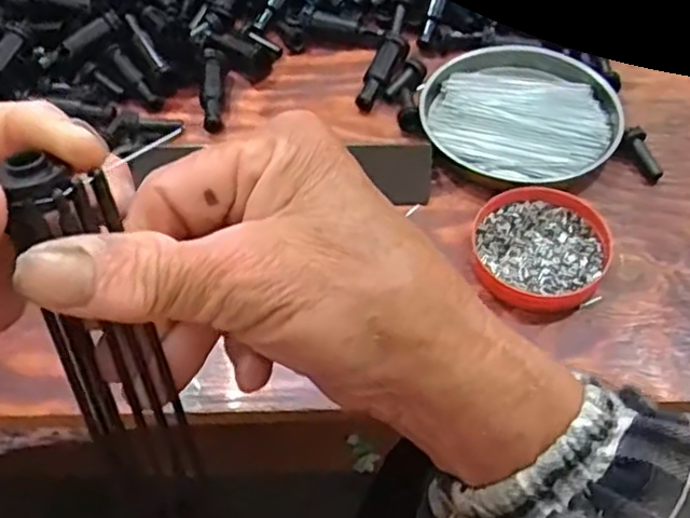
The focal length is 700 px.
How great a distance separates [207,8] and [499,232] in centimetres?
30.7

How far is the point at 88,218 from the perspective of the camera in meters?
0.19

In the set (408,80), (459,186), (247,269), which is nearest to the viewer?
(247,269)

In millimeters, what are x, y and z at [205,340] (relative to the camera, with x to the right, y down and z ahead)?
(-45, 26, 227)

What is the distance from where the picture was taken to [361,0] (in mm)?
564

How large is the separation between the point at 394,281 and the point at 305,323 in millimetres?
25

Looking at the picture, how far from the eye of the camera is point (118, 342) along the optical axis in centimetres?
20.9

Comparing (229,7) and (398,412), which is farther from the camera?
(229,7)

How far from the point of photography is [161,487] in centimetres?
116.0

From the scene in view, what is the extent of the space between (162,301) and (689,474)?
149mm

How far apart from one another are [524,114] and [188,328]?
34.8 centimetres

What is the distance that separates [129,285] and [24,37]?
406 millimetres

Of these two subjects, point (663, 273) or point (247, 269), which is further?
point (663, 273)

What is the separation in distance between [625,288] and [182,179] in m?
0.30

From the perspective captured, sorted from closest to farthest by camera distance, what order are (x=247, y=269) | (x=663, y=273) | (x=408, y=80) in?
(x=247, y=269), (x=663, y=273), (x=408, y=80)

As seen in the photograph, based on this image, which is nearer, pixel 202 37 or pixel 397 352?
pixel 397 352

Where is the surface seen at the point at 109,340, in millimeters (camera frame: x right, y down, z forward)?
(-69, 24, 207)

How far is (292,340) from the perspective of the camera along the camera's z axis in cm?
17.9

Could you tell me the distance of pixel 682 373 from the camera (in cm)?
37.0

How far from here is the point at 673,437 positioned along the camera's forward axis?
0.19 meters

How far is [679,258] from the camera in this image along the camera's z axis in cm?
41.7

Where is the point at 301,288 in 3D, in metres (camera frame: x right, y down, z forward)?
(-0.011, 0.007, 0.177)

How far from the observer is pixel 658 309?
1.304 ft
